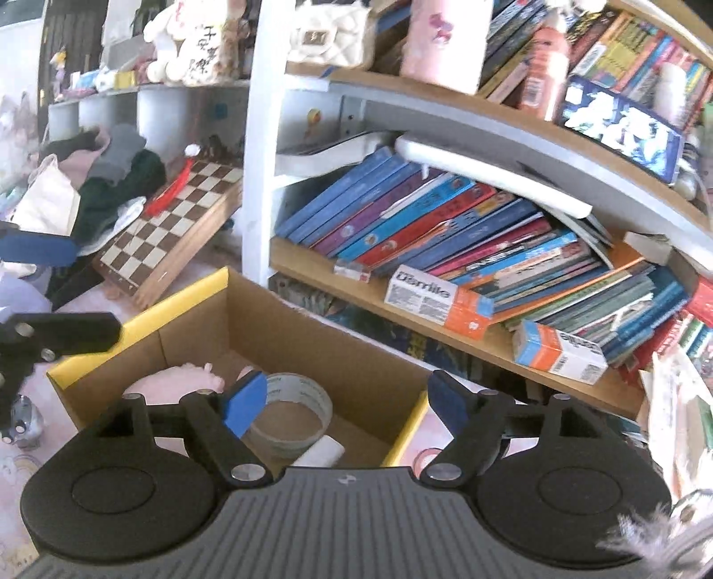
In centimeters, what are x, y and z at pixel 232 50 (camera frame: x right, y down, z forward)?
(-17.4, -38.3, 39.4)

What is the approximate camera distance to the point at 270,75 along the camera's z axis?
33.9 cm

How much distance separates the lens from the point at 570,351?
0.37m

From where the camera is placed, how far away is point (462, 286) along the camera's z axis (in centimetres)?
45.6

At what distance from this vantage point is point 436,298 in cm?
42.6

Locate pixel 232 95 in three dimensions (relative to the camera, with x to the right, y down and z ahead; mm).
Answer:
(-284, -509, 701)

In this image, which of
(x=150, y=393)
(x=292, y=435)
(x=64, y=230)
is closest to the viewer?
(x=150, y=393)

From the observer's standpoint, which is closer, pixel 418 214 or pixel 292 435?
pixel 292 435

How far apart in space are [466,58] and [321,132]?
13.68 inches

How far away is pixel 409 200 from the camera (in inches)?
17.14

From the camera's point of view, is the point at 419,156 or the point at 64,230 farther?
the point at 64,230

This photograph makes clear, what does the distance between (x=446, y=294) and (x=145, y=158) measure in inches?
23.75

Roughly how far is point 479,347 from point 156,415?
0.41m

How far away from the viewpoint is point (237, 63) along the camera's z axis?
0.42 m

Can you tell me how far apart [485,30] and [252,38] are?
14.50 inches

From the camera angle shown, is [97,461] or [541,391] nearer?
[97,461]

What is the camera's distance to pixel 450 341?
42.7cm

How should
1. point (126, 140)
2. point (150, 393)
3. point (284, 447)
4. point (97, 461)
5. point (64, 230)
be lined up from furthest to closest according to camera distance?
point (126, 140), point (64, 230), point (284, 447), point (150, 393), point (97, 461)

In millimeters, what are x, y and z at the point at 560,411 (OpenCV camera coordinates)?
(59, 32, 73)

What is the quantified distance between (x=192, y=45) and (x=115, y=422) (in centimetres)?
48.9

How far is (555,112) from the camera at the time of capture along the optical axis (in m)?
0.26

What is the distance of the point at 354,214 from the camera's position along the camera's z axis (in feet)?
1.59

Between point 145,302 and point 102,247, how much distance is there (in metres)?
0.15
